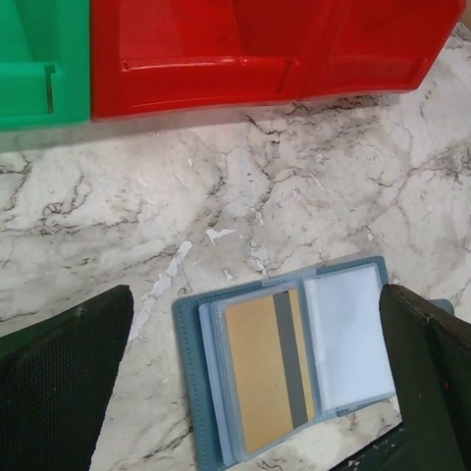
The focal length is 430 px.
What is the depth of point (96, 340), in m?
0.117
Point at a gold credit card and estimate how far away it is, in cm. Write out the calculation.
Pixel: (265, 329)
Edges: (260, 298), (282, 437)
Apparent span = sqrt((282 - 260)^2 + (437 - 298)^2) = 141 px
Physical span: about 8.6 cm
Depth = focal length * physical span / apparent span = 430 * 8.6 / 141 = 26.2 cm
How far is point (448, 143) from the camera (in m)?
0.394
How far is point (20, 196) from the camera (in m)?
0.196
